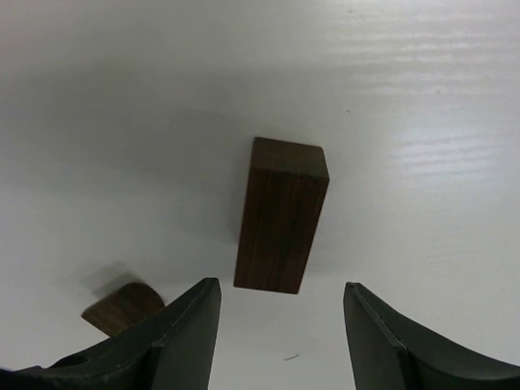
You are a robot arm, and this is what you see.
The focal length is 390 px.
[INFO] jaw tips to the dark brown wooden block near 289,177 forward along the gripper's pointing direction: 1 in.
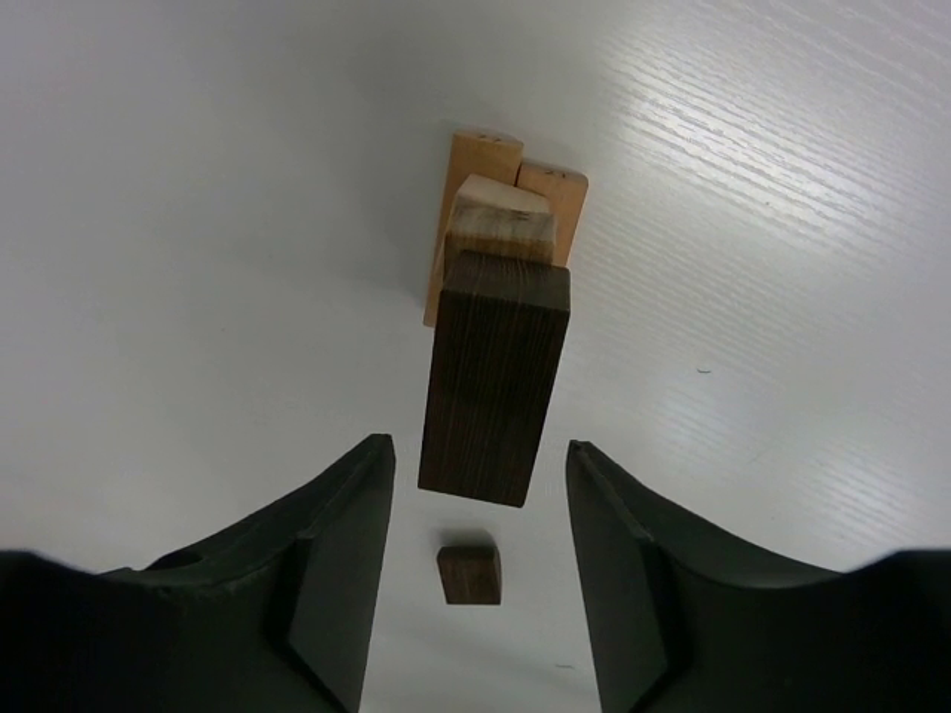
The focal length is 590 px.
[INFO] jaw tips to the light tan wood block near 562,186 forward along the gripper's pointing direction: 4 in.
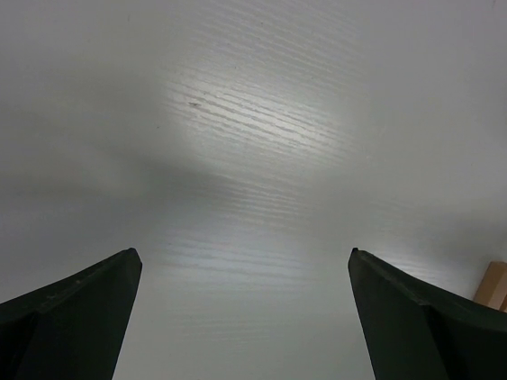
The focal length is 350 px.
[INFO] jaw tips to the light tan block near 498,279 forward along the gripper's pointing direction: 3 in.
